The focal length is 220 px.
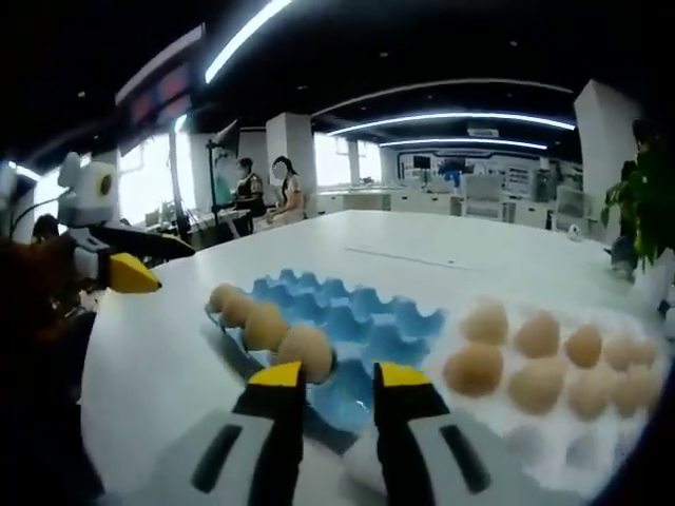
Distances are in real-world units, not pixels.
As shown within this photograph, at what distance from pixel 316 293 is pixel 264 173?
5066mm

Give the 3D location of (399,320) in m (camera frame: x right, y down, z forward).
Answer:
(0.055, 0.057, 0.198)

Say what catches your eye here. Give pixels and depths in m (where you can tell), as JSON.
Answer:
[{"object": "white tray", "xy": [548, 422]}, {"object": "blue egg tray", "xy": [364, 322], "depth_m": 0.193}]

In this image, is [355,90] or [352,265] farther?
[355,90]

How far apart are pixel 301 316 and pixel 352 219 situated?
27.97 inches

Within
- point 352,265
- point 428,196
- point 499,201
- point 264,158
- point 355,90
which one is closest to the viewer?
point 352,265

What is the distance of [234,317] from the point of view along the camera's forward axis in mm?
184

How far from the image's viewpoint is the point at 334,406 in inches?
4.49

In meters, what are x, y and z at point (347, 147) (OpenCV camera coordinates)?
(0.199, -3.211, 5.664)

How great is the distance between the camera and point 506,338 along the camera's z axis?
0.422 ft

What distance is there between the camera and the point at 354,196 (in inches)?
127.39

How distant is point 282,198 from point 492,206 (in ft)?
7.442

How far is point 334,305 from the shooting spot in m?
0.205

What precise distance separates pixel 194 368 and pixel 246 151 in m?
5.114

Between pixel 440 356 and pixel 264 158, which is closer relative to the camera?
pixel 440 356

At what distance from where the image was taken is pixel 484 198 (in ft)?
6.309

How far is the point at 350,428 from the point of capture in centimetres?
9.4

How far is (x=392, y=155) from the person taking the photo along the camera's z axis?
575.9 cm
